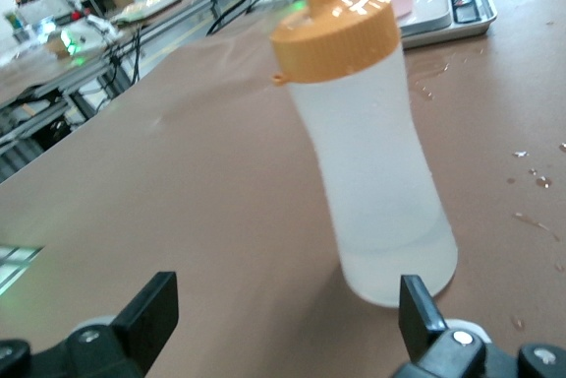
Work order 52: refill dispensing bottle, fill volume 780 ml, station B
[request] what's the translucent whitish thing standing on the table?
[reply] It's a plastic squeeze bottle.
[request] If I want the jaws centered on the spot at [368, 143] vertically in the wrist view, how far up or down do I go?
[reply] 60 mm up.
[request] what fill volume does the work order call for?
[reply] The work order calls for 780 ml.
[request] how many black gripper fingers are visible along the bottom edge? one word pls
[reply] Two
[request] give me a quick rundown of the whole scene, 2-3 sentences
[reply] A translucent squeeze bottle with an orange-yellow cap stands on a brown tabletop, with two black gripper fingers at the bottom of the frame. There are some liquid droplets on the table to the right and part of a tray at the top right. Metal framing and cables show in the blurry background at the upper left.
